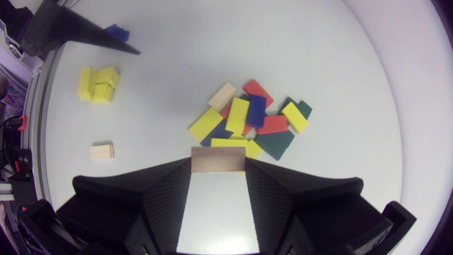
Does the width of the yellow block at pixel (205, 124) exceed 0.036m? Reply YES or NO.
NO
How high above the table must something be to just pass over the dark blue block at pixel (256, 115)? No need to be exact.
It reaches 0.02m.
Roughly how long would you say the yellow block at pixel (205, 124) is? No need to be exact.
Approximately 0.04m.
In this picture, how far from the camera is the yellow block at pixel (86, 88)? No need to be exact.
Maybe 0.16m.
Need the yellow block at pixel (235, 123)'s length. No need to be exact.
It measures roughly 0.04m.
